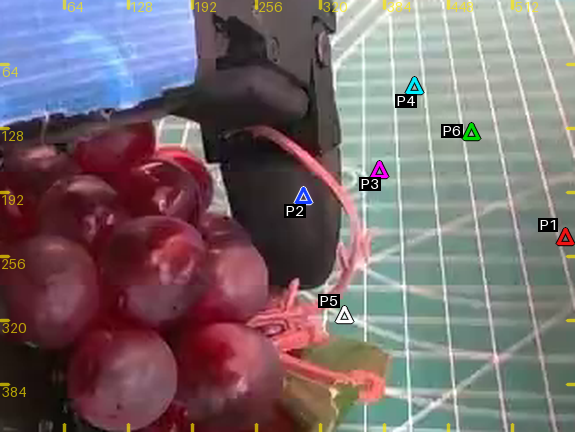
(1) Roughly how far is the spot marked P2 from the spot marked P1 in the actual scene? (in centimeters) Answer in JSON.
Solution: {"answer_cm": 9.0}
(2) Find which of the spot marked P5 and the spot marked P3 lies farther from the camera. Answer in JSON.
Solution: {"answer": "spot marked P3"}
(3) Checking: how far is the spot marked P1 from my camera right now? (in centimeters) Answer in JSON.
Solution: {"answer_cm": 19.5}
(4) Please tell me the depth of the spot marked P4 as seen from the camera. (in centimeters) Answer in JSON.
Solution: {"answer_cm": 24.6}
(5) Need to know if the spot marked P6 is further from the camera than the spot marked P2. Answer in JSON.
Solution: {"answer": true}
